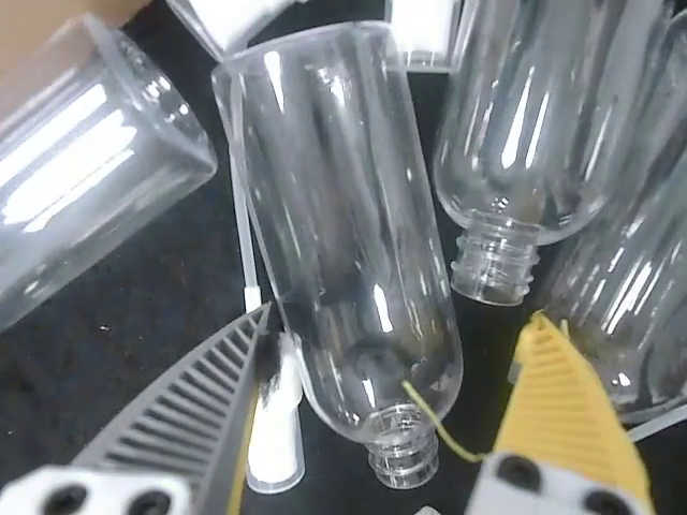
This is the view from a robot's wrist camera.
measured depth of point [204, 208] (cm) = 15
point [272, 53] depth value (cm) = 12
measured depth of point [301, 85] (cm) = 12
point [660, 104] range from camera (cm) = 13
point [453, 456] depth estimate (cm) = 16
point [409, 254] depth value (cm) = 13
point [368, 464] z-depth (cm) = 16
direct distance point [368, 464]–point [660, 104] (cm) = 14
